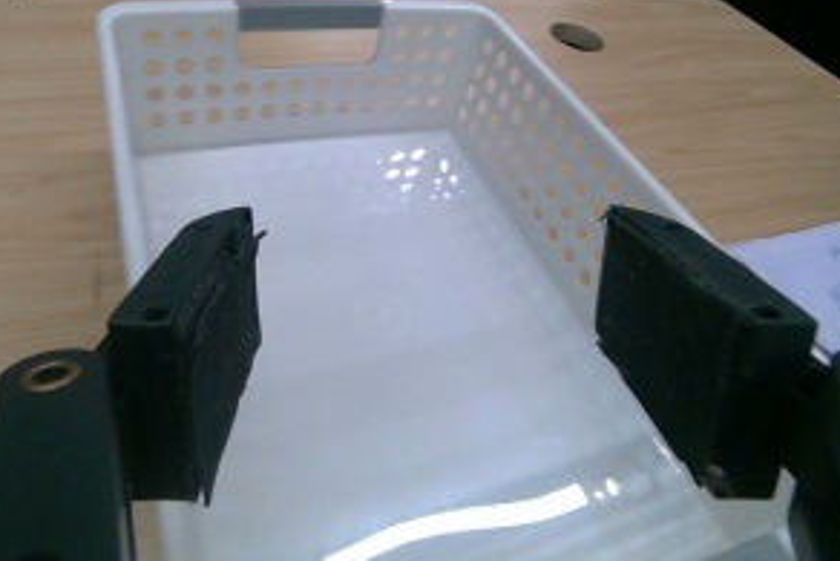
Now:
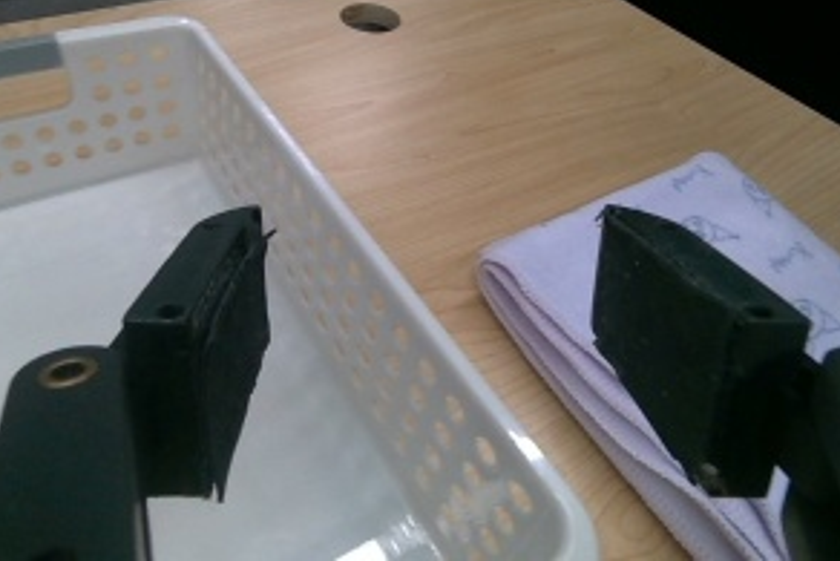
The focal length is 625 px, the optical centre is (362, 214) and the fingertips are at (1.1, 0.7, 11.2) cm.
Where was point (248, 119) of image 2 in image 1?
[541, 97]
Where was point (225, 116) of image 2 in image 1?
[509, 92]
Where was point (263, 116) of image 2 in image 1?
[563, 95]
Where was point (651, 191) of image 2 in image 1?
out of view
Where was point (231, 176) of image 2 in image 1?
[485, 149]
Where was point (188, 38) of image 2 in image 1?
[482, 23]
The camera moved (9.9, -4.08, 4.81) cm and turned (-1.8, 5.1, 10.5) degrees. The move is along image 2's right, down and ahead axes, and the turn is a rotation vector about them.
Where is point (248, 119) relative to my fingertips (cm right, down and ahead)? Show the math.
Same point in image 1: (541, 97)
Lens distortion: small
Corrected for the turn = (541, 97) rotated by (1.8, -5.1, -10.5) degrees = (458, 54)
Disparity in x = 458 − 248 = 210 px
Pixels from centre = 458 − 362 = 96 px
Depth = (focal length × move right − pixels from centre × move ahead) / disparity = (625 × 9.9 − 96 × 4.81) / 210 = (6187.5 − 461.76) / 210 = 5725.74 / 210 = 27.3 cm
Right of the camera = (x − centre x) × depth / focal length = (248 − 362) × 27.3 / 625 = -5.0 cm
Down from the camera = (y − centre y) × depth / focal length = (119 − 214) × 27.3 / 625 = -4.1 cm
Offset = (right, down, depth) − fingertips = (-5.0, -4.1, 27.3) − (1.1, 0.7, 11.2) = (-6.1, -4.8, 16.1) cm
If I closed now, would that point be between the fingertips? no
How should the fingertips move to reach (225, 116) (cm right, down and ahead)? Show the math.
Same point in image 1: (509, 92)
Lens distortion: small
Corrected for the turn = (509, 92) rotated by (1.8, -5.1, -10.5) degrees = (426, 54)
Disparity in x = 426 − 225 = 201 px
Pixels from centre = 426 − 362 = 64 px
Depth = (focal length × move right − pixels from centre × move ahead) / disparity = (625 × 9.9 − 64 × 4.81) / 201 = (6187.5 − 307.84) / 201 = 5879.66 / 201 = 29.3 cm
Right of the camera = (x − centre x) × depth / focal length = (225 − 362) × 29.3 / 625 = -6.4 cm
Down from the camera = (y − centre y) × depth / focal length = (116 − 214) × 29.3 / 625 = -4.6 cm
Offset = (right, down, depth) − fingertips = (-6.4, -4.6, 29.3) − (1.1, 0.7, 11.2) = (-7.5, -5.3, 18.1) cm
If I closed now, would that point be between the fingertips? no
